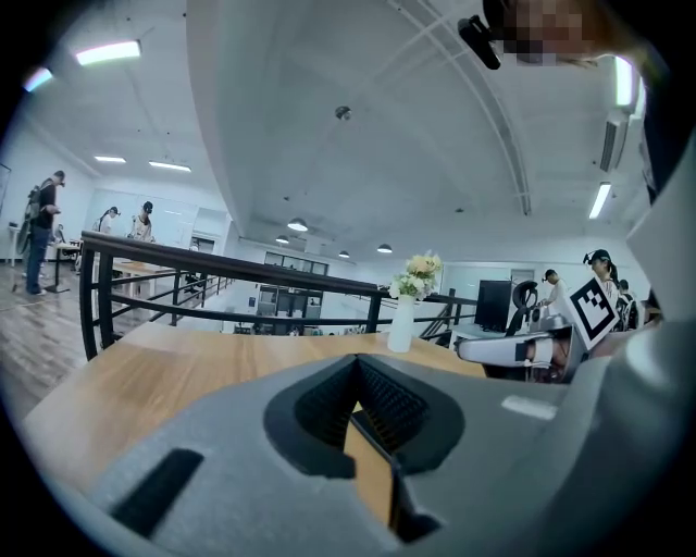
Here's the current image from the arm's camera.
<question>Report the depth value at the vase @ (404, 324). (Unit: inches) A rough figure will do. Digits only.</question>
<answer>25</answer>
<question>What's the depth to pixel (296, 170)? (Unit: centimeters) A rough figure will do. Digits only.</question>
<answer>308</answer>
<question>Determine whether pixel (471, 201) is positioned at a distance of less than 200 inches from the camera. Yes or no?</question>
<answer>Yes</answer>
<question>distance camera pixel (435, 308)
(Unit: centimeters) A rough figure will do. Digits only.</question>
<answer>422</answer>
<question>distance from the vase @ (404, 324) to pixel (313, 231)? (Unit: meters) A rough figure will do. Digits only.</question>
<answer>6.02</answer>
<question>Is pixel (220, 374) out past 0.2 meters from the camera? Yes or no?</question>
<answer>Yes</answer>
